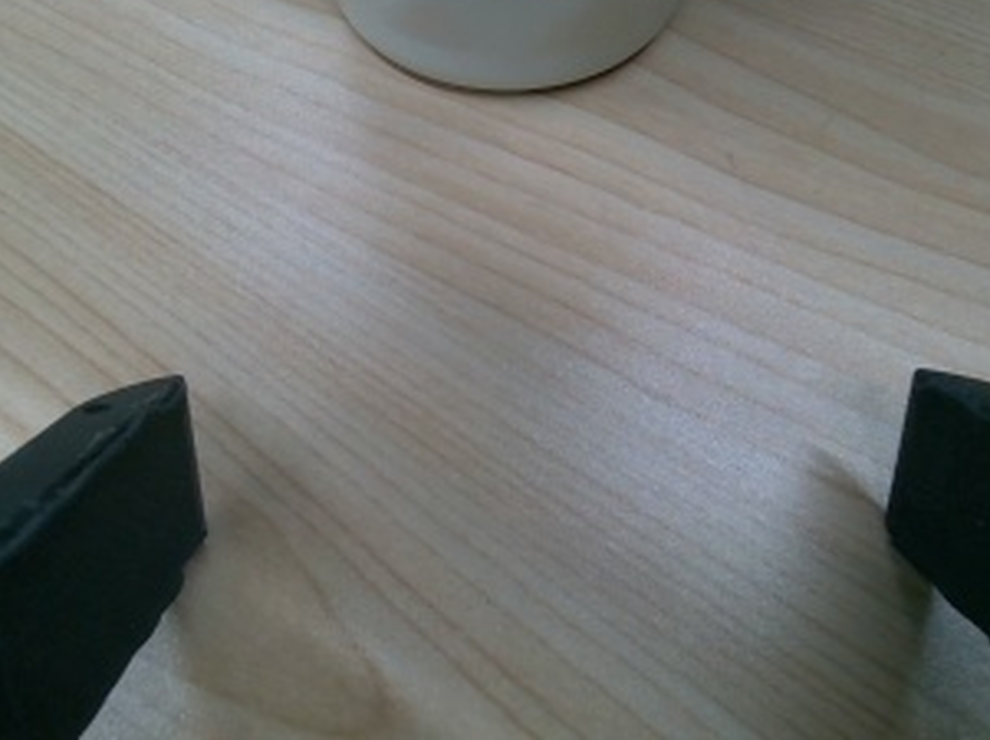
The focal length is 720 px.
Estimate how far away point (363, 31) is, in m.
0.136
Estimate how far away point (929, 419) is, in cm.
7.8
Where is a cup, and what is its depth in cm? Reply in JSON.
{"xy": [501, 21], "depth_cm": 11.9}
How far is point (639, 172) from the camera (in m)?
0.125
